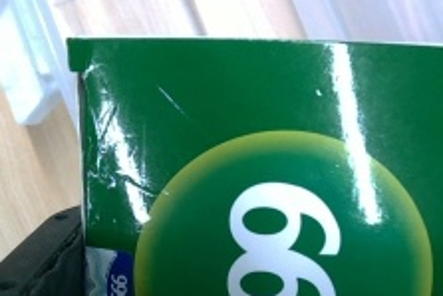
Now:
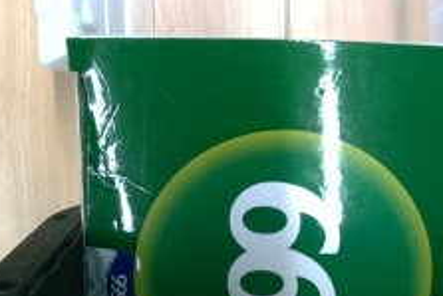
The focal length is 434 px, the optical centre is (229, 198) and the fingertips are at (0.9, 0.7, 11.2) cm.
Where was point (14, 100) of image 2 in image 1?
[4, 168]
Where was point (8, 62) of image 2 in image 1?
out of view
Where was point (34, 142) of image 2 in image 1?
[31, 197]
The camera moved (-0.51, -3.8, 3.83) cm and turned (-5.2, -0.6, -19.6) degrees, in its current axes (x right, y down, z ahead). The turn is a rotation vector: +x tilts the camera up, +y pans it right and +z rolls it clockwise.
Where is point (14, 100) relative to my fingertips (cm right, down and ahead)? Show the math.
Match in image 1: (4, 168)
Lens distortion: small
Without the rotation = (4, 168) rotated by (5.2, 0.6, 19.6) degrees = (36, 55)
Disparity in y = 55 − 100 = -45 px
Pixels from centre = 55 − 198 = -143 px
Depth = (focal length × move down − pixels from centre × move ahead) / disparity = (434 × (-3.8) − (-143) × 3.83) / (-45) = (-1649.2 − (-547.69)) / (-45) = -1101.51 / (-45) = 24.5 cm
Right of the camera = (x − centre x) × depth / focal length = (14 − 229) × 24.5 / 434 = -12.1 cm
Down from the camera = (y − centre y) × depth / focal length = (100 − 198) × 24.5 / 434 = -5.5 cm
From the fingertips = (right, down, depth) − fingertips = (-12.1, -5.5, 24.5) − (0.9, 0.7, 11.2) = (-13.0, -6.2, 13.3) cm
Between the fingers? no
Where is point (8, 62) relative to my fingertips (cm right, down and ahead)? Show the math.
Match in image 1: out of view, so can't triangulate
Depth ≈ 24.9 cm
Right of the camera ≈ -12.8 cm
Down from the camera ≈ -7.9 cm
From the fingertips = (right, down, depth) − fingertips = (-12.8, -7.9, 24.9) − (0.9, 0.7, 11.2) = (-13.7, -8.6, 13.7) cm
Between the fingers? no
